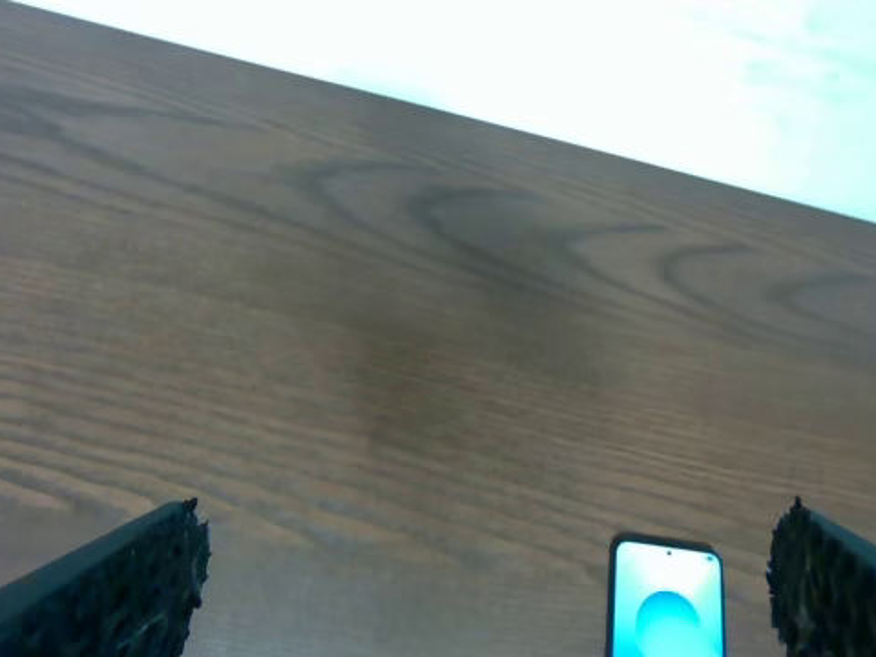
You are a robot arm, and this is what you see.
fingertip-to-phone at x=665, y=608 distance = 33 centimeters
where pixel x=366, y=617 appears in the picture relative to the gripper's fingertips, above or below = below
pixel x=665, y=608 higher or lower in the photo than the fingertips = lower
